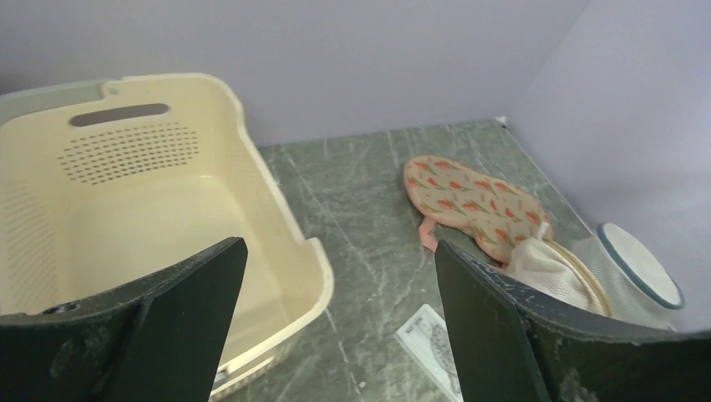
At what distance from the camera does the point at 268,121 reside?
25.52 inches

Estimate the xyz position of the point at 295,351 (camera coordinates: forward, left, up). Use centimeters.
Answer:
(48.7, 8.0, -20.0)

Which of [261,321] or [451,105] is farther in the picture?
[451,105]

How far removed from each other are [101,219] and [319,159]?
0.369m

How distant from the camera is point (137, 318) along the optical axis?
0.076 m

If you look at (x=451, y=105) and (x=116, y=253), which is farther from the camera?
(x=451, y=105)

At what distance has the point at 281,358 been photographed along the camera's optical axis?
0.451 meters

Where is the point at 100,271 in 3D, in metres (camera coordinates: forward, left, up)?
(0.478, 0.340, -0.091)

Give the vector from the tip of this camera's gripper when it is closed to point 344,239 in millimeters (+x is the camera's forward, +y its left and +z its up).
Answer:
(462, 11, -43)

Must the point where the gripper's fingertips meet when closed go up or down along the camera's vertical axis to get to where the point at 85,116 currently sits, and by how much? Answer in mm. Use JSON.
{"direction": "up", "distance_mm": 126}

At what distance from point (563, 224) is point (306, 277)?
61.0cm

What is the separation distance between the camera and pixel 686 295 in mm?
679

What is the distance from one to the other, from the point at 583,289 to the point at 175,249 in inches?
22.66

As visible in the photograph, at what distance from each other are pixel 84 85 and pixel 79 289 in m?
0.250

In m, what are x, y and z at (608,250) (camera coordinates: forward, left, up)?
(0.547, -0.387, -0.073)

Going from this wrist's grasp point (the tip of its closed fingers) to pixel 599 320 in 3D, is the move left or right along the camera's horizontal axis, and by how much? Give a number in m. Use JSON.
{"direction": "right", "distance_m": 0.055}

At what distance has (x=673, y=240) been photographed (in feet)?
2.229

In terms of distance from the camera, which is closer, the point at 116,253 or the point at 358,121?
the point at 116,253

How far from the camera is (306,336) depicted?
502mm

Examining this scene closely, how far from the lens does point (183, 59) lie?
1.632 feet

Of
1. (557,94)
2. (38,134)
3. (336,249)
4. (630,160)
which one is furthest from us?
(557,94)

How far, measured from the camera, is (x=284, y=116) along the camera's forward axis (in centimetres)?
65.5

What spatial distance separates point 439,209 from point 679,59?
0.491 meters

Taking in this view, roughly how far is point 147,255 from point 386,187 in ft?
1.373

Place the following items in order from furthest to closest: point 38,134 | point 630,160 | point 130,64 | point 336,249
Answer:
point 630,160 → point 336,249 → point 130,64 → point 38,134

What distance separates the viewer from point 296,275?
446mm

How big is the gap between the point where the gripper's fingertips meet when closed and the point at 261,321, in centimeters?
39.5
